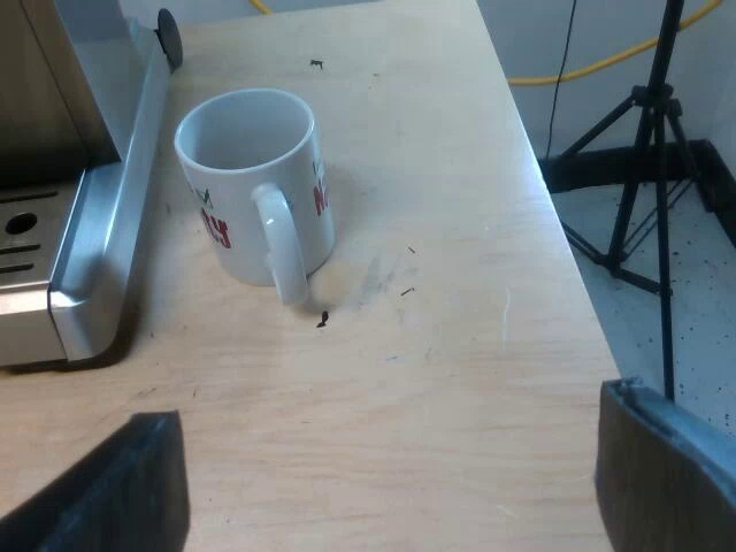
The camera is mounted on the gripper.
Verify: the point at (313, 501) has smaller depth from the camera than the black tripod seen at (644, 148). Answer yes or no.
=> Yes.
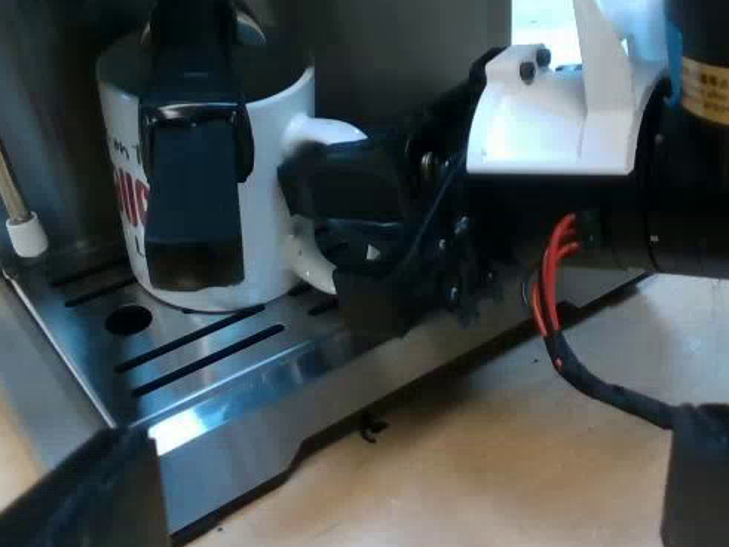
Verify: the point at (54, 498) has smaller depth from the camera than the tray seen at (218, 355). Answer yes or no.
=> Yes.
